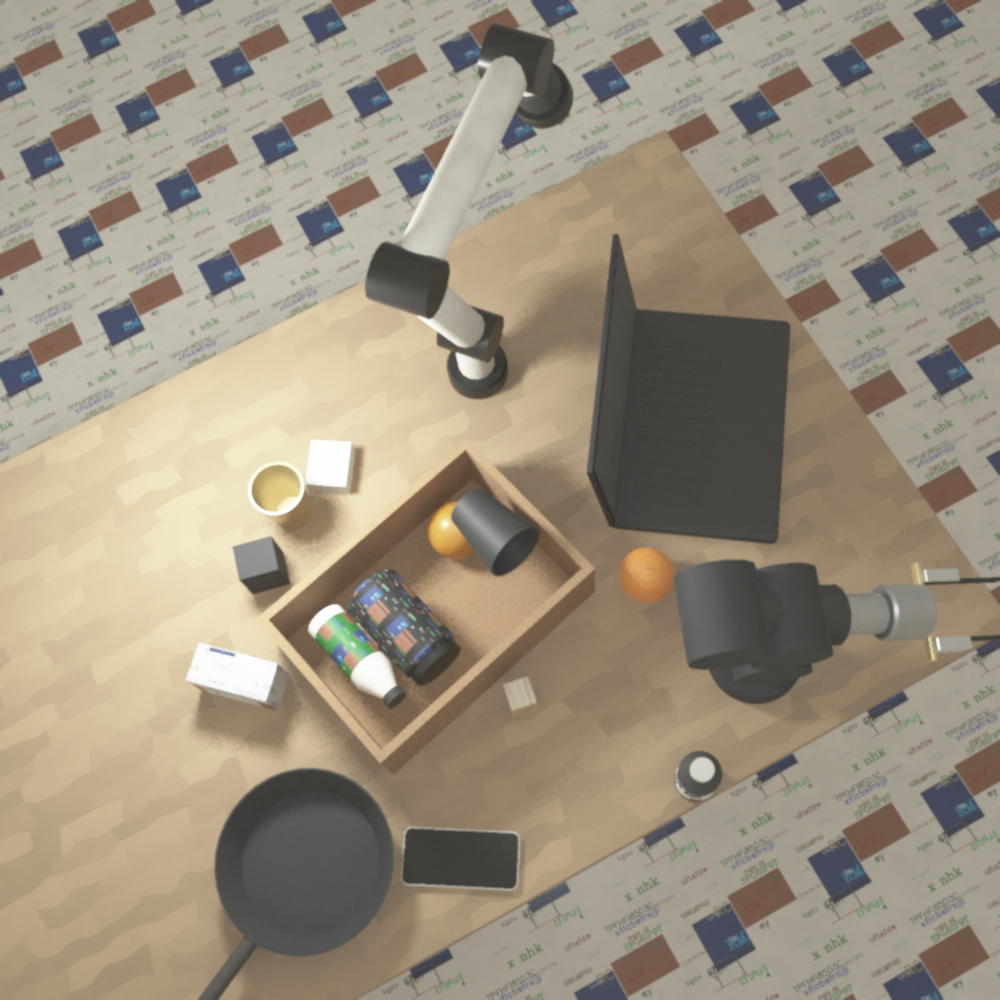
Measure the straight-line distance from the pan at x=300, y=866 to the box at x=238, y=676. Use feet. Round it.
1

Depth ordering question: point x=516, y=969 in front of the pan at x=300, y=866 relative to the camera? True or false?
False.

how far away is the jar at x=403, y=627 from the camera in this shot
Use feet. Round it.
6

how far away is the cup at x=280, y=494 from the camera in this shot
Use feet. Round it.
6

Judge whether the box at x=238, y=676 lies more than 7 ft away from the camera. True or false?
False.

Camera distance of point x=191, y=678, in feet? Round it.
6

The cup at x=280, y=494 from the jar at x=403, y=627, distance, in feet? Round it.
1

